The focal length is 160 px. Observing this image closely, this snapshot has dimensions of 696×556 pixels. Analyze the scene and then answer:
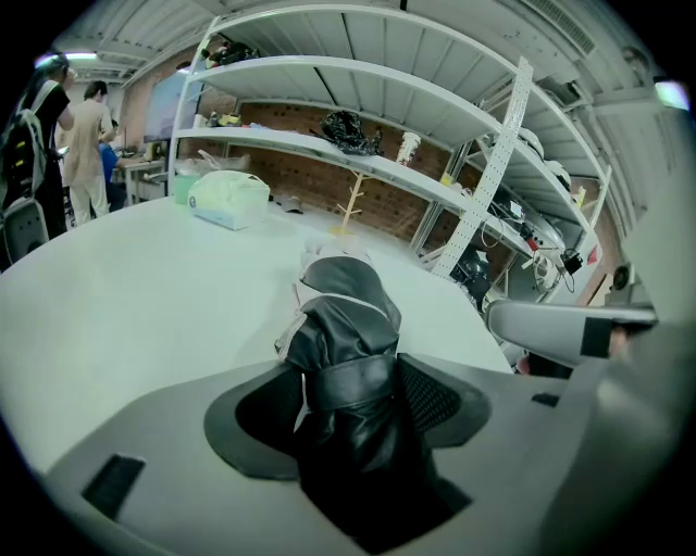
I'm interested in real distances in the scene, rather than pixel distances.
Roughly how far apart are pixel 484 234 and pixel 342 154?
1388 millimetres

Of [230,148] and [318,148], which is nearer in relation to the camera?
[318,148]

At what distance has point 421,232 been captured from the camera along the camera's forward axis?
124.1cm

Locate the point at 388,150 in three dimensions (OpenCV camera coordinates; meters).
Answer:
(0.291, -0.984, 1.081)

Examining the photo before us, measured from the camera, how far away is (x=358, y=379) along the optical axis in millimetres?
89

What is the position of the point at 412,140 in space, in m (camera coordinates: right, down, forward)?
(0.289, -0.643, 0.619)

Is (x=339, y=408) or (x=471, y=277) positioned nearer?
(x=339, y=408)

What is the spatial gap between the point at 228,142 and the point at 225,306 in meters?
1.917

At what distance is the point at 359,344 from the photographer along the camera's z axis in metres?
0.096

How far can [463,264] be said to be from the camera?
89.1 cm

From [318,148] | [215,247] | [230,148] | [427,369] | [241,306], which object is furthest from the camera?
[230,148]

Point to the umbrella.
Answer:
(342, 316)

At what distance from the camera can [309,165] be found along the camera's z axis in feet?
3.932

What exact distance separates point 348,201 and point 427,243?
78.6 centimetres

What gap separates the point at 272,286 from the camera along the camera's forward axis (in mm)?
173

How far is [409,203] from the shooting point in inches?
49.35

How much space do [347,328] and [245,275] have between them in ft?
0.475

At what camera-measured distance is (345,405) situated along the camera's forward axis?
0.084m
